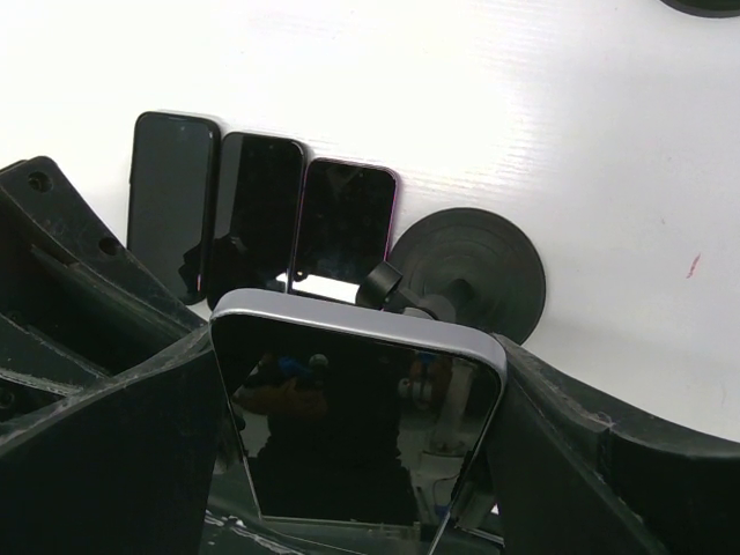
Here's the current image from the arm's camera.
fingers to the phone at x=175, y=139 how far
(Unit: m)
0.311

